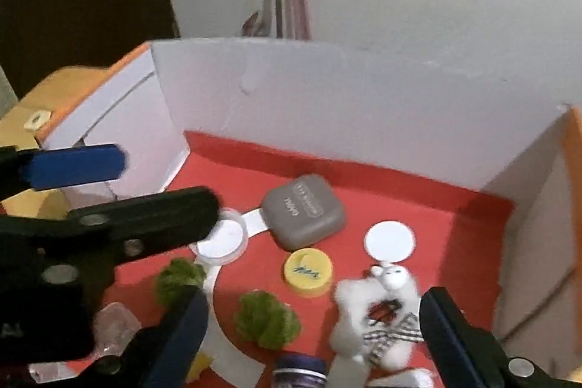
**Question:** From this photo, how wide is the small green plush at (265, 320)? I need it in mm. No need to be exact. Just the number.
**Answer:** 38

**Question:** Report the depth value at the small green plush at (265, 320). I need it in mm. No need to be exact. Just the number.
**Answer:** 201

